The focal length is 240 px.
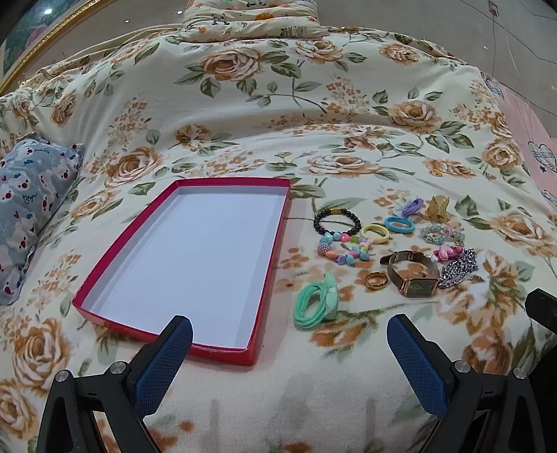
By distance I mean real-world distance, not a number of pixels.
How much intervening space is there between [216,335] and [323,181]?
31.8 cm

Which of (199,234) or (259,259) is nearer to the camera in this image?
(259,259)

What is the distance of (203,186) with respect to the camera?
1.334ft

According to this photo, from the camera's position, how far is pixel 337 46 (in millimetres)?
579

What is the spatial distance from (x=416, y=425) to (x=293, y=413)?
0.292 feet

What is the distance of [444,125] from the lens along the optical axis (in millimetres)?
591

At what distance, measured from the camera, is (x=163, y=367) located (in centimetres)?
7.3

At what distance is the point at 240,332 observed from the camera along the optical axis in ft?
0.626

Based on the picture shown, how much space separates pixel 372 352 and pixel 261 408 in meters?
0.092

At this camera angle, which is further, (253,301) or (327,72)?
(327,72)

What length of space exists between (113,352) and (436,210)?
44.1cm

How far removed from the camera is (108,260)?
0.247 metres

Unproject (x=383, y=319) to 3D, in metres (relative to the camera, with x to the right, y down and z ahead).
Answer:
(0.088, 0.076, 0.174)

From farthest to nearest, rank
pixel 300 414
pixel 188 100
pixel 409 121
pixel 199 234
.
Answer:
pixel 409 121, pixel 188 100, pixel 199 234, pixel 300 414

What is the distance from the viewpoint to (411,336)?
8.0 cm

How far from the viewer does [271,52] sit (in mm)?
569

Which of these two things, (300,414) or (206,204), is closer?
(300,414)

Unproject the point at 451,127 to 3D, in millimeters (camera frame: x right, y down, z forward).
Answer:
(557, -340, 577)

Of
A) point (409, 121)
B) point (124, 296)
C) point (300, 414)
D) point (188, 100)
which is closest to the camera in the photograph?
point (300, 414)

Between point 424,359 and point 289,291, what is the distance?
0.539ft

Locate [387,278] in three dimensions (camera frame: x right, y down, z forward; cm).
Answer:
(10.9, 5.0, 21.6)

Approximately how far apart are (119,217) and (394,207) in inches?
19.98

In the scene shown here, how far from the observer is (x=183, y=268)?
262 mm
